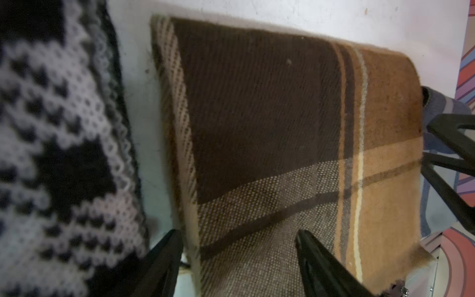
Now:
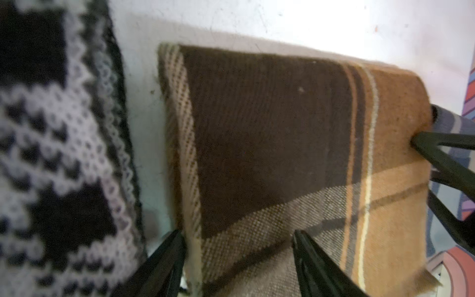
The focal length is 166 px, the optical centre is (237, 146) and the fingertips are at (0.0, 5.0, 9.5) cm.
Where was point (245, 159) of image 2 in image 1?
[238, 129]
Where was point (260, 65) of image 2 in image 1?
[249, 37]
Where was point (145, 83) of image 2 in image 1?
[140, 63]
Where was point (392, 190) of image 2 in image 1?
[385, 167]
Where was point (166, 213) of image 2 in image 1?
[165, 190]
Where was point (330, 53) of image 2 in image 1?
[320, 34]
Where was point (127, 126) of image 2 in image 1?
[123, 103]
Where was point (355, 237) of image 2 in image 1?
[349, 211]
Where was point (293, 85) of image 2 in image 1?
[282, 58]
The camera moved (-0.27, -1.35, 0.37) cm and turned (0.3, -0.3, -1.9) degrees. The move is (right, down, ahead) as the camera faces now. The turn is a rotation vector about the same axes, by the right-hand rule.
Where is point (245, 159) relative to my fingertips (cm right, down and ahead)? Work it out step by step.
Match in image 1: (238, 129)
Lens distortion: small
Without the rotation = (238, 129) rotated by (-0.3, 0.3, 1.9) degrees = (239, 130)
Shift in y = 130 - 159 = -29 px
Pixels from centre = 130 - 146 = -16 px
Depth = (focal length * move down - pixels from centre * move ahead) / shift = (166 * (-1.35) - (-16) * 0.37) / (-29) = (-224.1 - (-5.92)) / (-29) = -218.18 / (-29) = 7.5 cm
Right of the camera = (x - centre x) * depth / focal length = (245 - 237) * 7.5 / 166 = 0.4 cm
Down from the camera = (y - centre y) * depth / focal length = (159 - 146) * 7.5 / 166 = 0.6 cm
Offset = (right, down, depth) - fingertips = (0.4, 0.6, 7.5) - (0.0, 5.0, 9.5) = (0.4, -4.4, -2.0) cm
Between the fingers? no
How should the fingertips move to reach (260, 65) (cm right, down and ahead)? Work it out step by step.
Match in image 1: (249, 37)
Lens distortion: small, but non-square pixels can throw off triangulation
Depth by eye ~ 8.1 cm
Right of the camera ~ 1.1 cm
Down from the camera ~ -3.7 cm
Offset = (right, down, depth) - fingertips = (1.1, -3.7, 8.1) - (0.0, 5.0, 9.5) = (1.1, -8.7, -1.4) cm
Between the fingers? no
